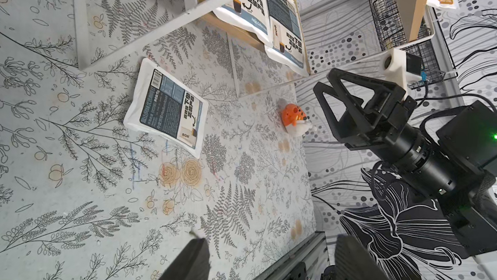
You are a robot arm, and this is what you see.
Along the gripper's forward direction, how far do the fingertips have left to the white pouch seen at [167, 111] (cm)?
approx. 23.1 cm

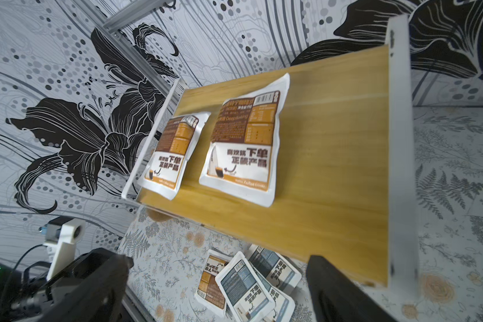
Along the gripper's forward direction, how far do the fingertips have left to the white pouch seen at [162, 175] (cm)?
approx. 14.7 cm

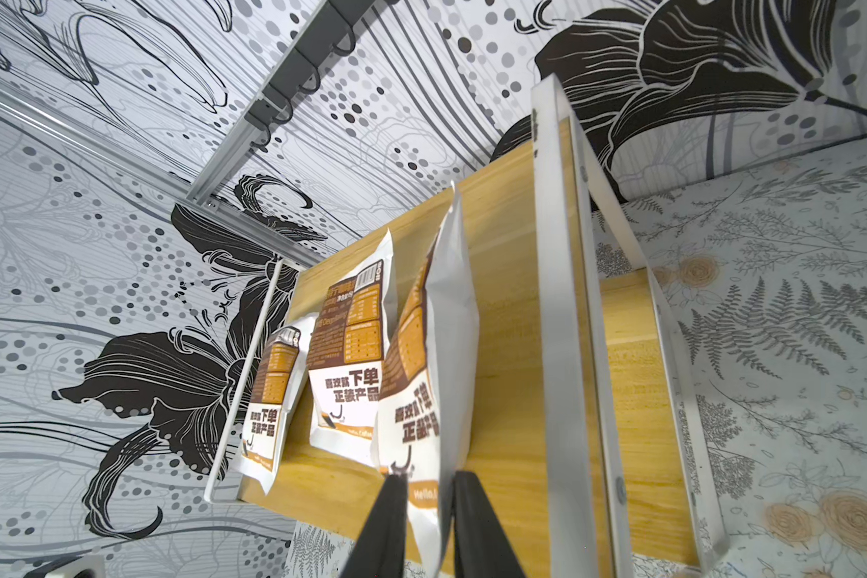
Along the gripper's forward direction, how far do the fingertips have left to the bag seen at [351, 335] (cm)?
approx. 10.0 cm

